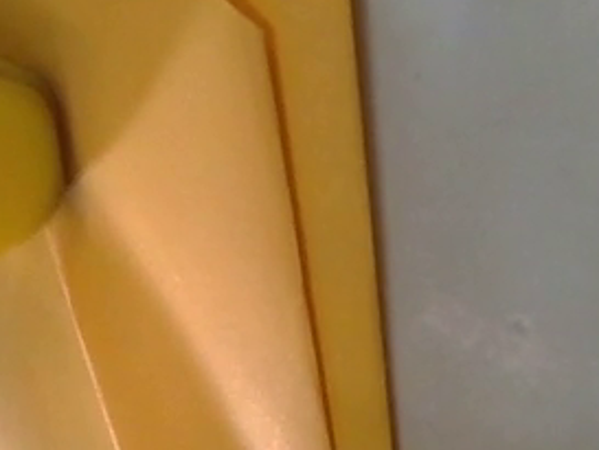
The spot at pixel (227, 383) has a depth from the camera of 8.4 centimeters.
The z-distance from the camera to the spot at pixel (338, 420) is 7.5 centimeters.
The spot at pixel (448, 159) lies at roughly 6.5 centimeters from the camera.
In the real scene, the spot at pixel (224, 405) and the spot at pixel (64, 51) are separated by 4.2 centimeters, point to point.
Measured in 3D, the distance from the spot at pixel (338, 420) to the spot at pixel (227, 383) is 1.4 centimeters.
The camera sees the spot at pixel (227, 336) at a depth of 8.3 centimeters.
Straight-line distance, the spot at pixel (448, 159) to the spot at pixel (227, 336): 3.0 centimeters.
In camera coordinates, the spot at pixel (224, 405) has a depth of 8.5 centimeters.
